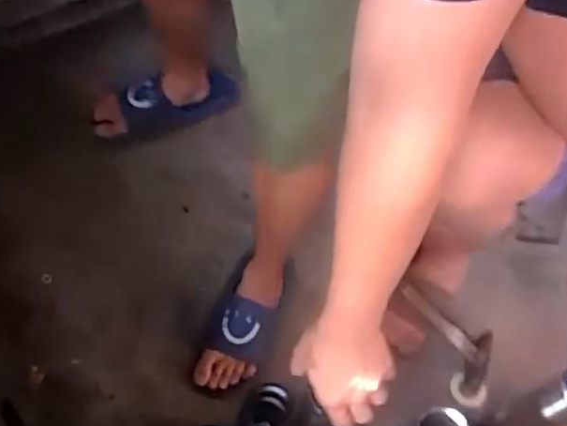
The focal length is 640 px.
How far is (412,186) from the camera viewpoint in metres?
0.401

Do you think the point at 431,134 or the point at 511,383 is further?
the point at 511,383

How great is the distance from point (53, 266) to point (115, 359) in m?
0.233

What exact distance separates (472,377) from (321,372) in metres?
0.576

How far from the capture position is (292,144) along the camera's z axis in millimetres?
702

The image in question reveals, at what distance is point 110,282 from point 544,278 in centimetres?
80.2

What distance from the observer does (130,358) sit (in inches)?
41.34

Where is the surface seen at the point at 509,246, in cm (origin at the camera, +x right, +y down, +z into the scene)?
(43.1, 6.8, 126.0)

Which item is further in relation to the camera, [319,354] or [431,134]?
[319,354]

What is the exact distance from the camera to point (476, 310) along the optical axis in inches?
46.92

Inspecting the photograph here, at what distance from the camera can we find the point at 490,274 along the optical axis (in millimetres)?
1238

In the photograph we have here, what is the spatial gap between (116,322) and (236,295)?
0.225m

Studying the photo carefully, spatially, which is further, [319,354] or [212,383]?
[212,383]

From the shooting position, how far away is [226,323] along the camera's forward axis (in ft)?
3.404

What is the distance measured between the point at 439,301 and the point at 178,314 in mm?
451

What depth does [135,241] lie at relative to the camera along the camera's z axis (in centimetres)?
120.2

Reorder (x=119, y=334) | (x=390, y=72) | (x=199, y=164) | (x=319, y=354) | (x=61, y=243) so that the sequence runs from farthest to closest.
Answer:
(x=199, y=164)
(x=61, y=243)
(x=119, y=334)
(x=319, y=354)
(x=390, y=72)

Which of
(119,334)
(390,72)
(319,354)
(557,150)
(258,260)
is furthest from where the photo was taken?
(119,334)

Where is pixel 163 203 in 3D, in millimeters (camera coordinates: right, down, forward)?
(-239, -16, 1258)

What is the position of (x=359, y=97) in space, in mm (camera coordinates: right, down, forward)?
(44, -68, 394)

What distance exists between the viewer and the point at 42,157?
4.107 ft

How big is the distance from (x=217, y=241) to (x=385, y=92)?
0.830m

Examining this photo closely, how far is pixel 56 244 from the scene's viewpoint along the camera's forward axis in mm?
1188
